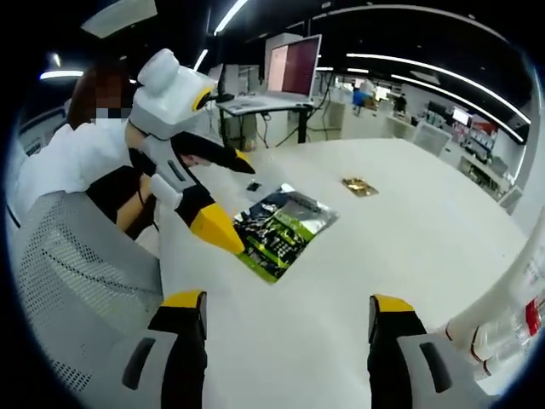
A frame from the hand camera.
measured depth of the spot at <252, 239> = 23 cm.
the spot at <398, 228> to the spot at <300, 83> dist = 53 cm.
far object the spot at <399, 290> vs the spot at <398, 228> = The spot at <398, 228>.
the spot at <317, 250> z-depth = 23 cm.
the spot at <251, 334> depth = 14 cm.
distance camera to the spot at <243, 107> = 43 cm.
